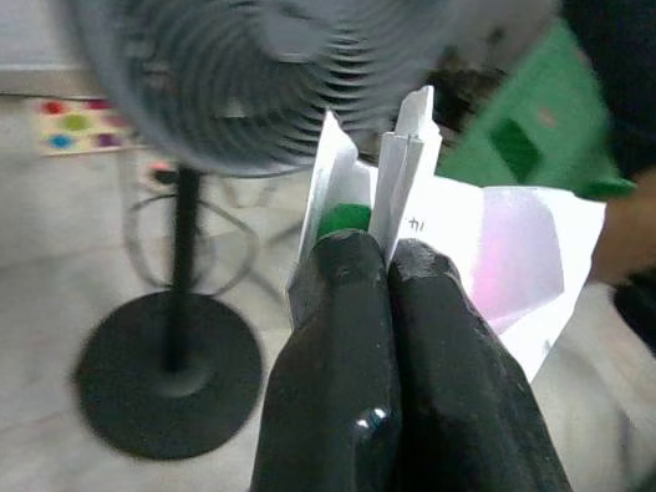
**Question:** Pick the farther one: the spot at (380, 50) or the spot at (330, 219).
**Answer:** The spot at (380, 50).

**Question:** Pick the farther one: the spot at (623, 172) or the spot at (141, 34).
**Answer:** The spot at (623, 172).

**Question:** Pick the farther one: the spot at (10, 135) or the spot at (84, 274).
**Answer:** The spot at (10, 135).

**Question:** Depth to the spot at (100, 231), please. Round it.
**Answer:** ~97 cm.

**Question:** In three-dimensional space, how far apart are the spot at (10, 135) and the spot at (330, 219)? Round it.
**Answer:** ~115 cm.

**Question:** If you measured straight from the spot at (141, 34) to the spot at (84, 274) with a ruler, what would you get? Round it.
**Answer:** ~72 cm.

